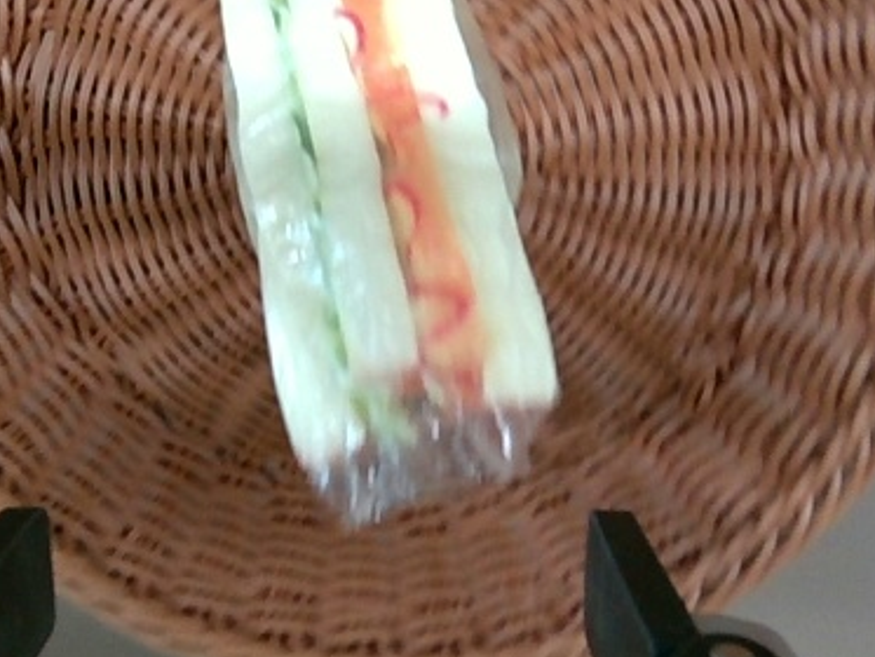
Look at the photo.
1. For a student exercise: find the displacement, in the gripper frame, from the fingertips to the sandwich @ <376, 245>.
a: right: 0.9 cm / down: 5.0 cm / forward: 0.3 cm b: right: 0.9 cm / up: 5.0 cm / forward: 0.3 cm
b
